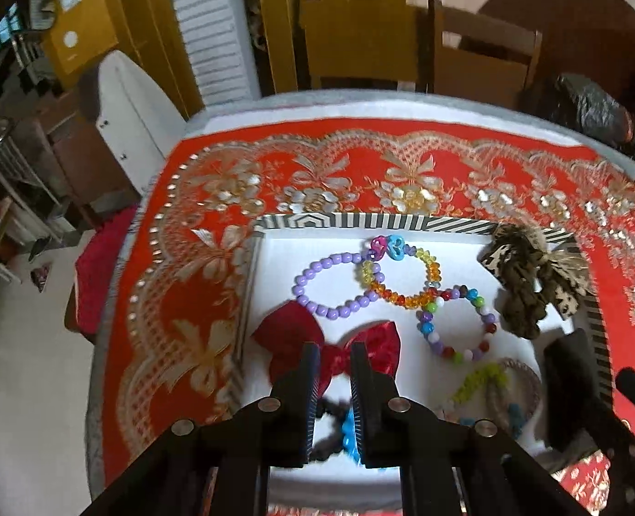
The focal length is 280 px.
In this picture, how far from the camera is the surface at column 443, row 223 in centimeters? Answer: 23.4cm
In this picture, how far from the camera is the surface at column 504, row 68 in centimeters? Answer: 57.2cm
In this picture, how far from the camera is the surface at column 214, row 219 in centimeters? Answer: 29.7cm
